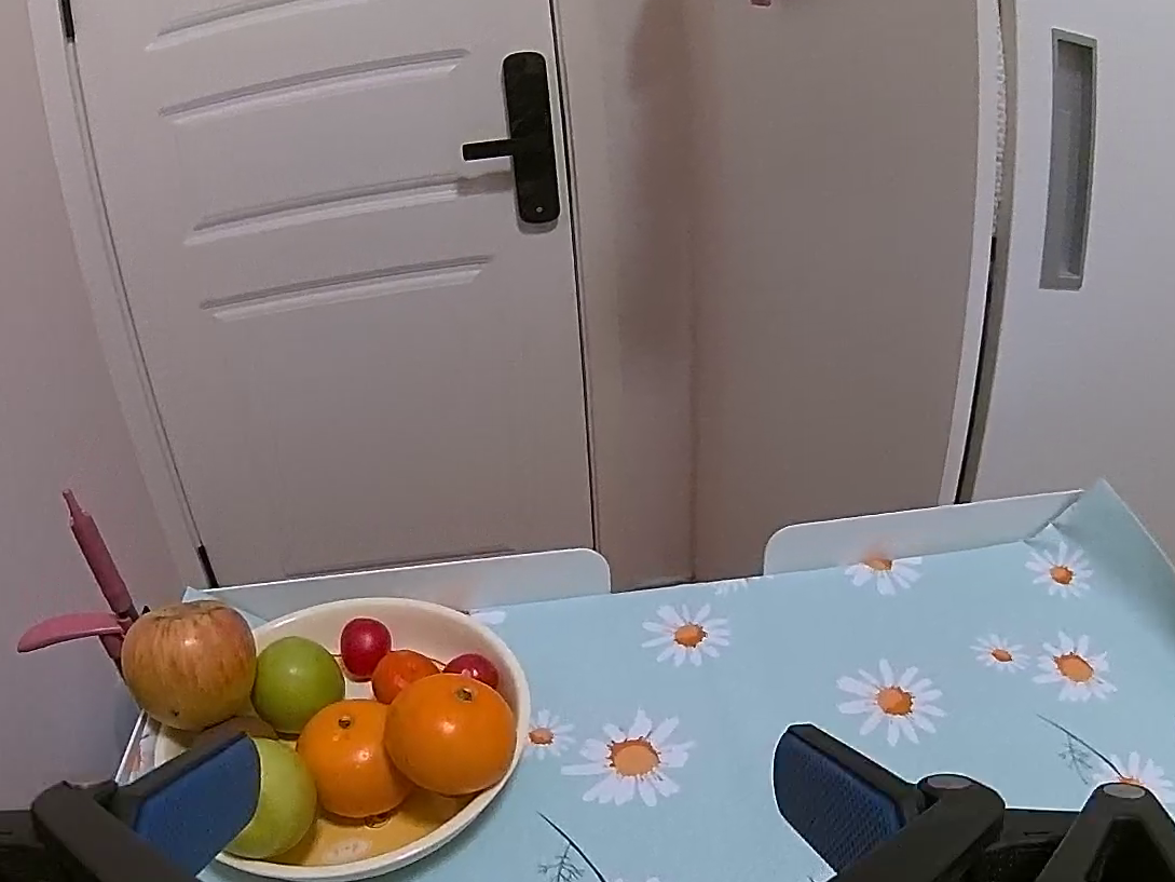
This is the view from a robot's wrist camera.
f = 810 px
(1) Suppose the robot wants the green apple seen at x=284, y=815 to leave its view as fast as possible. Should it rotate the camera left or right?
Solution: right
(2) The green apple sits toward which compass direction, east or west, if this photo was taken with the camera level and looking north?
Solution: west
